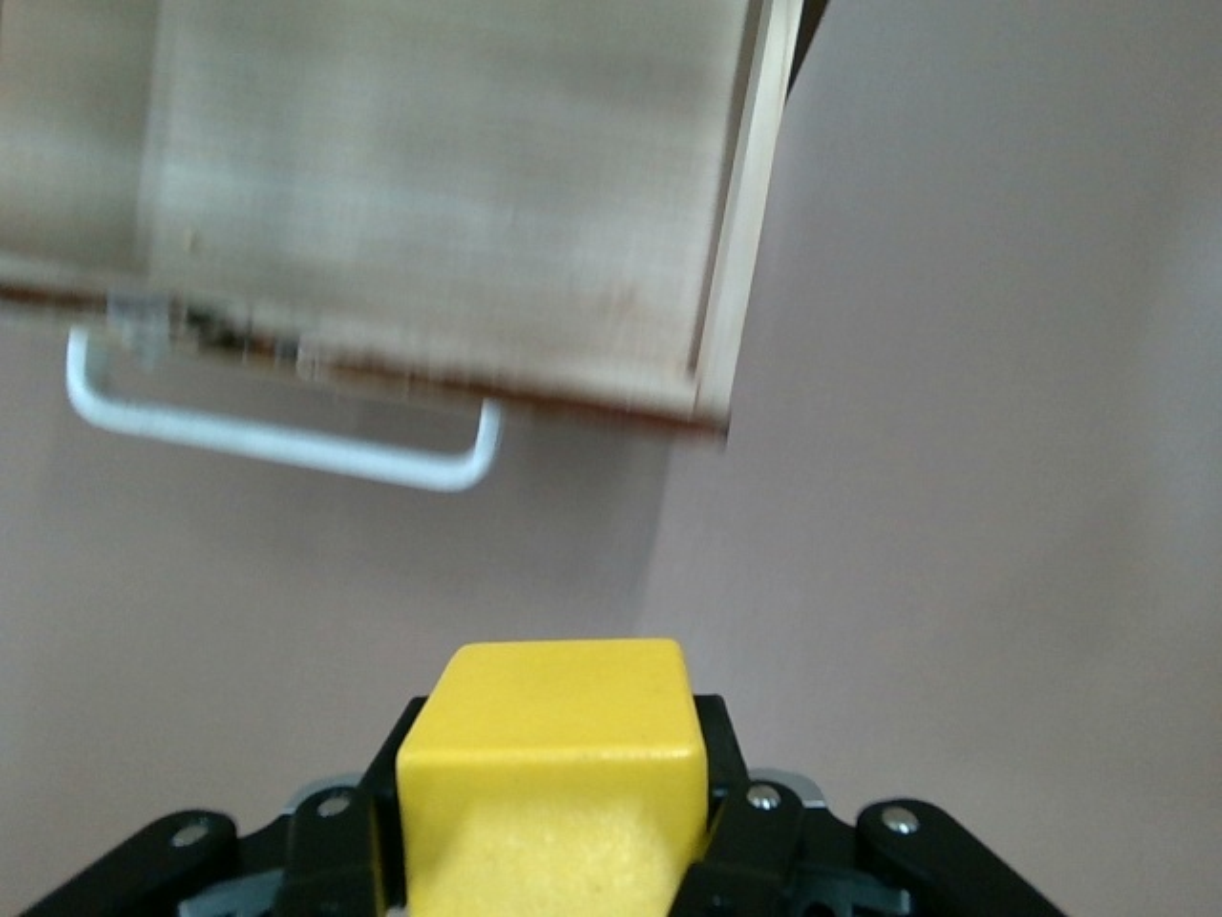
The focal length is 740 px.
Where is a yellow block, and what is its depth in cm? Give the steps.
Location: (554, 768)
Endpoints: (398, 778), (705, 778)
Apparent span = 705 - 398 = 307 px
Real span ~ 4.9 cm
Distance from the camera = focal length * real span / apparent span = 740 * 4.9 / 307 = 11.8 cm
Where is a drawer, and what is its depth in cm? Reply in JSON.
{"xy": [499, 199], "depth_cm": 29.5}
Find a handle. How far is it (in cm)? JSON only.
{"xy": [367, 459], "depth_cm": 29.0}
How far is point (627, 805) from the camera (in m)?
0.117
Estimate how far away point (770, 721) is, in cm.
40.9
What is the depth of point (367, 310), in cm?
29.9
